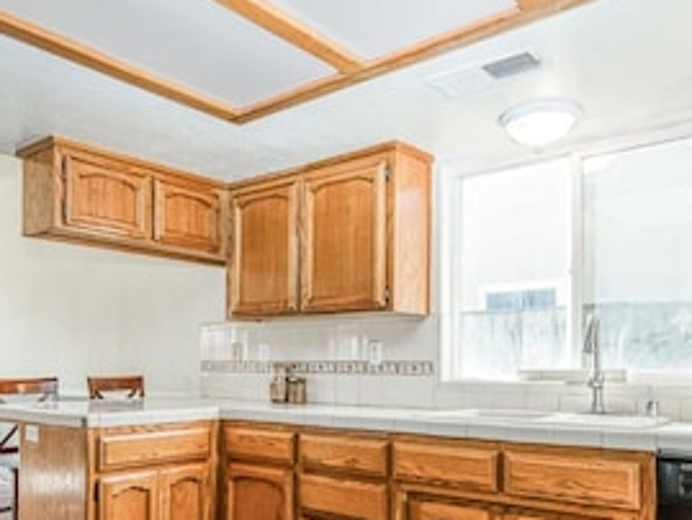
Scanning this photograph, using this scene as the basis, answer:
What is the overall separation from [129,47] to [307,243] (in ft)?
4.64

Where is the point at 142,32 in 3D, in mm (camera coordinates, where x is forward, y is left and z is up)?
(2341, 654, 708)

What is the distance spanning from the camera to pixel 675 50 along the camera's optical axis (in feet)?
7.96

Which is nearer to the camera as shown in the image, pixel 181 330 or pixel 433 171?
pixel 433 171

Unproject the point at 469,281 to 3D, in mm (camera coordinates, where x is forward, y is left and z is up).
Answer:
(3470, -605, -129)

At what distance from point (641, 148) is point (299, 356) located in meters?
1.99

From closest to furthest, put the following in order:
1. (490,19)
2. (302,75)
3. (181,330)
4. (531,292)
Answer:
1. (490,19)
2. (302,75)
3. (531,292)
4. (181,330)

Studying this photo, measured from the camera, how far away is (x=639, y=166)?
3.02 meters

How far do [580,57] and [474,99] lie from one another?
445mm

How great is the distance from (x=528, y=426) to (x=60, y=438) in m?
1.94

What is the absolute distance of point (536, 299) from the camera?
10.5 ft

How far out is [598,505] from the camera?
2.22m

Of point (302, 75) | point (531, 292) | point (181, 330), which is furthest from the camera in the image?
point (181, 330)

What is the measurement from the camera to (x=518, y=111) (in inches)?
108

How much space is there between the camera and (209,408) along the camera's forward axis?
3.30 m

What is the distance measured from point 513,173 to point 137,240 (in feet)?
6.11

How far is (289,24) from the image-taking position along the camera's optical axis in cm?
227

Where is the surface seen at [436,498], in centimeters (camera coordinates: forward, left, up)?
(260, -35, -93)

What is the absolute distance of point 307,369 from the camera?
3830 mm

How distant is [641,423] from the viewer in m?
2.48

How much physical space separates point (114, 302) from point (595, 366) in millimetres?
3578

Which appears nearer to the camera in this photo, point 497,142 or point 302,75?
point 302,75
